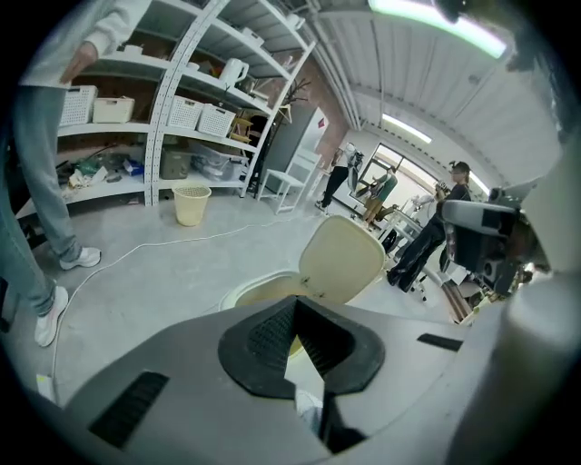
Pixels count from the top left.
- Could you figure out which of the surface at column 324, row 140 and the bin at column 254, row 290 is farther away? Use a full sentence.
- Comparing the bin at column 254, row 290 and the surface at column 324, row 140, the more distant object is the surface at column 324, row 140.
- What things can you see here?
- There are white shelves with baskets, a pale yellow waste bin, a white chair, a cream container with a raised lid, a cable on the floor and several people.
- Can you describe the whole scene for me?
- This is a workshop-like room with a grey floor, white shelving and bright ceiling lights. Several people are standing around, including one in jeans and white shoes on the left. A cream-coloured container with its lid raised sits just beyond the gripper.
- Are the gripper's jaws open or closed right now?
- They look at least partly open.
